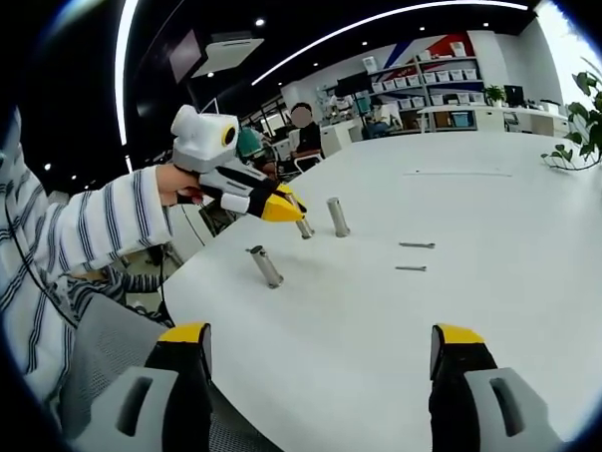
Less than 7.3 centimetres from the camera: is that where the spot at (429, 391) is?
a: No b: Yes
a

What's the distance from my viewpoint to the spot at (240, 281)?
a: 35 centimetres b: 55 centimetres
a

I need to know: is the spot at (319, 386) nearer the camera than the spot at (456, 86) is?
a: No b: Yes
b

From this vantage point, how far off is the spot at (298, 100)?
a: 549 centimetres b: 390 centimetres c: 1087 centimetres d: 772 centimetres
a

Range to the spot at (259, 74)?
a: 1252 centimetres b: 714 centimetres c: 407 centimetres d: 2193 centimetres
c

Can you estimate how far the spot at (259, 74) is from the spot at (419, 123)?
a: 1373 centimetres b: 409 centimetres c: 612 centimetres d: 917 centimetres
b

